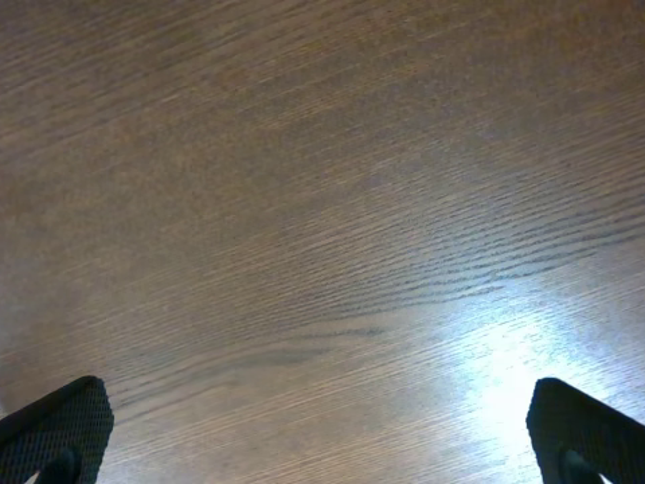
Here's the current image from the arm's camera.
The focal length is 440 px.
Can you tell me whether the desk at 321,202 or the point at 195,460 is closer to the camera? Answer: The desk at 321,202
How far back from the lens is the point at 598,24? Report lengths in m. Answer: 0.227 m
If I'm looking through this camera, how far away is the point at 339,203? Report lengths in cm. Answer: 24.8 cm
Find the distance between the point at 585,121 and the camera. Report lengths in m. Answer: 0.240 m
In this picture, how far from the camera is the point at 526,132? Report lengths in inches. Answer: 9.5 in
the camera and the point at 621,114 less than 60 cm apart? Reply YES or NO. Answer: YES
